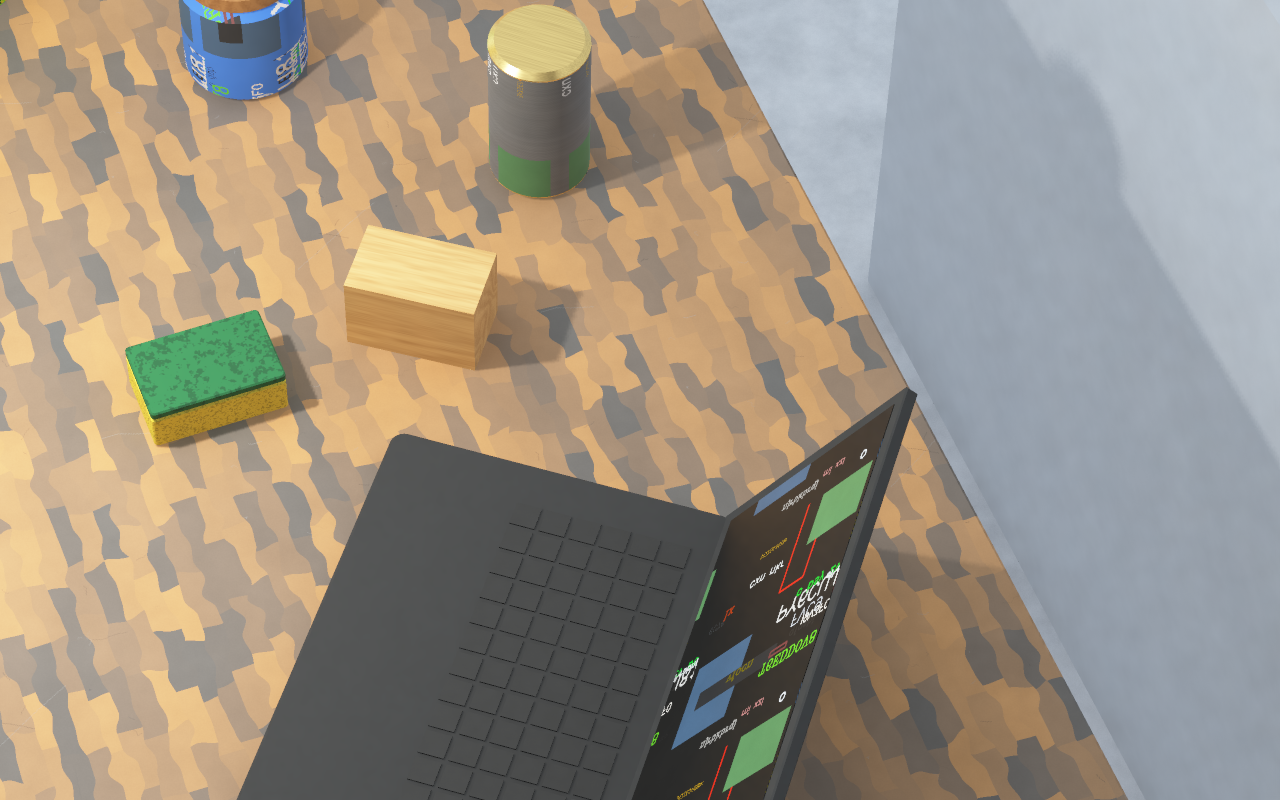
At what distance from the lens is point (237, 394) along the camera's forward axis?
2334 mm

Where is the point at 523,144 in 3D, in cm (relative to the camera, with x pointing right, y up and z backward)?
(-7.5, 16.4, -242.6)

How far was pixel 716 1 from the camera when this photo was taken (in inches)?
142.74

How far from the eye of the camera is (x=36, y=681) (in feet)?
7.351

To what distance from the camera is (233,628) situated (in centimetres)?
226.6

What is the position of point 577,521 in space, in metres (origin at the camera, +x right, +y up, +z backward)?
(-0.038, -0.074, -2.302)

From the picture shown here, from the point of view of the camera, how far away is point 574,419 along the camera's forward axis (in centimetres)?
236.5

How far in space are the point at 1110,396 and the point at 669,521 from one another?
0.706 metres

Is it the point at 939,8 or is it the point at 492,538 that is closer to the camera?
the point at 492,538

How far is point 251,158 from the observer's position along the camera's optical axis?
97.94 inches

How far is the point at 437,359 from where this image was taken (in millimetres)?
2387

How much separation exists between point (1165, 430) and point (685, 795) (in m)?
0.834

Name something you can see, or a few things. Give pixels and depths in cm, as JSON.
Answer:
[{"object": "block", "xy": [421, 297], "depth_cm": 234.8}, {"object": "sponge", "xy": [206, 377], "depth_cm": 233.6}]

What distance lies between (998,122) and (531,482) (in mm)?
795

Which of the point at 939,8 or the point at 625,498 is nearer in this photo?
the point at 625,498

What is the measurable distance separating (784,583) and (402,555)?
263mm

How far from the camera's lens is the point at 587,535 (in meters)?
2.296
